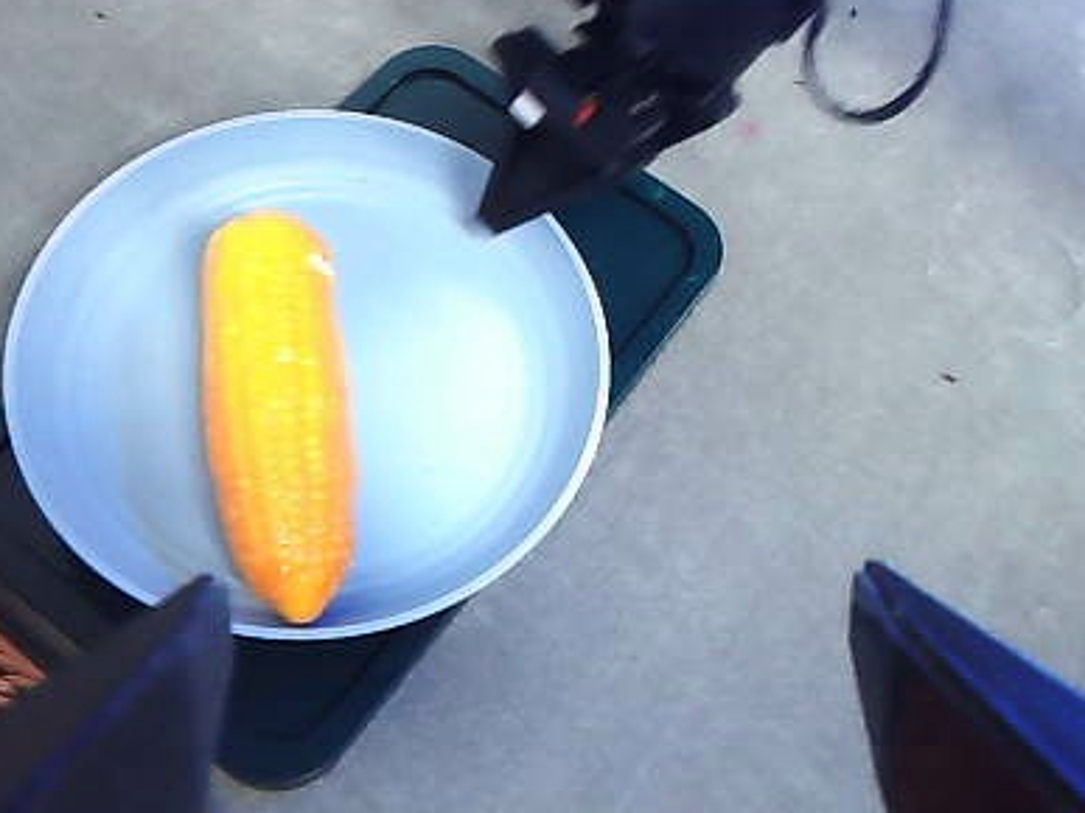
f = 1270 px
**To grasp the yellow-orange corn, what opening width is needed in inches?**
1.9

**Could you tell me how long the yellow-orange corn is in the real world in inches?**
5.7

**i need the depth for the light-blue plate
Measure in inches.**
18.6

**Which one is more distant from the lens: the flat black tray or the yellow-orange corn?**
flat black tray

